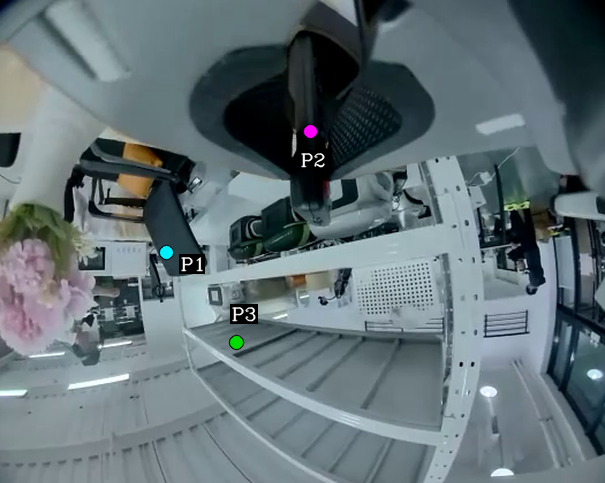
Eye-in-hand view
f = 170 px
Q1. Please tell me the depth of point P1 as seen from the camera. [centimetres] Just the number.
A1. 77

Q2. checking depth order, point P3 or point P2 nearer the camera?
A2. point P2

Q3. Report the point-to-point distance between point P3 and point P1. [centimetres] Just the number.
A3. 70

